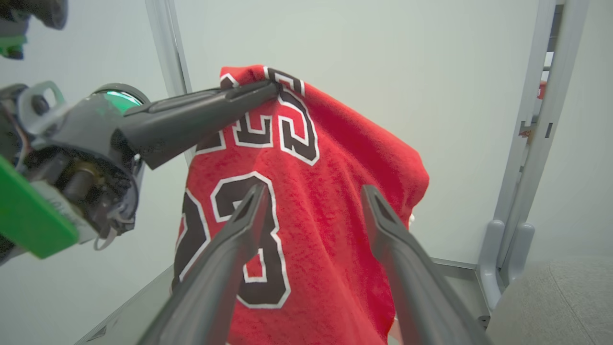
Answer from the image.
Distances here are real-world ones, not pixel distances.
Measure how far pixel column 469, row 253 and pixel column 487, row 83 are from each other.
Approximately 17.6 inches.

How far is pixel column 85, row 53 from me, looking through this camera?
Approximately 19.5 inches.

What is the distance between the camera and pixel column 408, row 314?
Somewhere near 2.4 inches.

